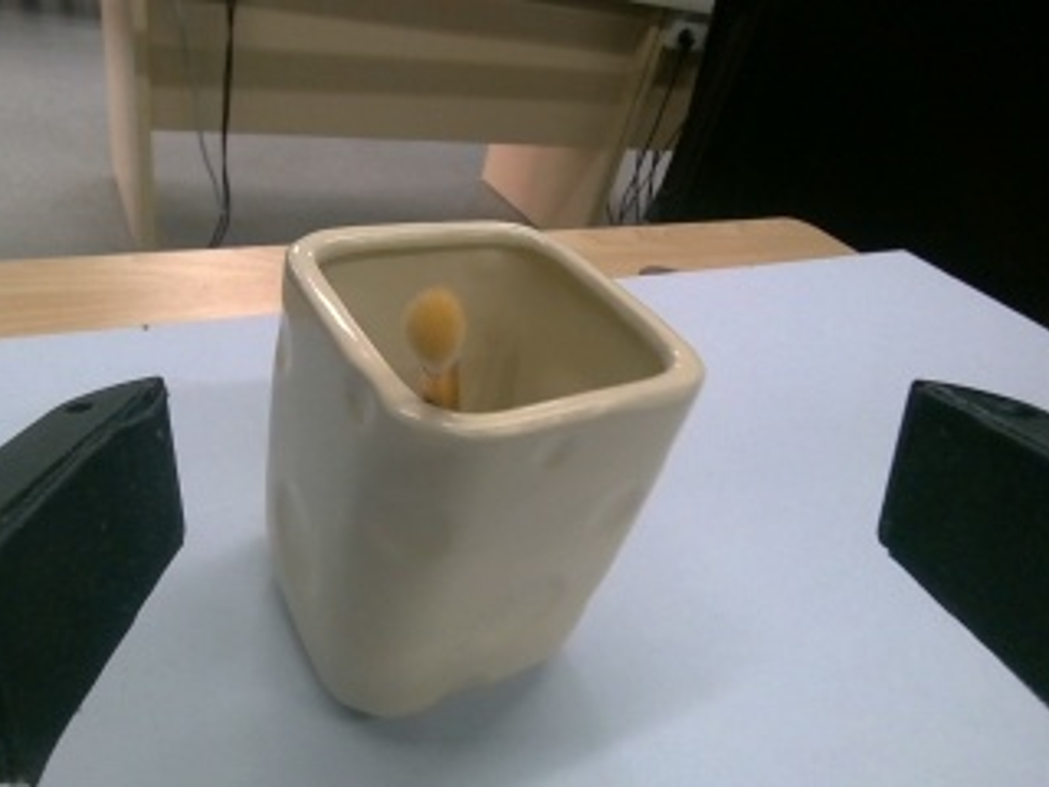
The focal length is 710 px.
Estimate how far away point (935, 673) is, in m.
0.25
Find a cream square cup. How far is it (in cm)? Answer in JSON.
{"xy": [454, 516], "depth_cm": 14.0}
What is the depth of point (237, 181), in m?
2.09
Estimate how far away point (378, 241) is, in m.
0.18
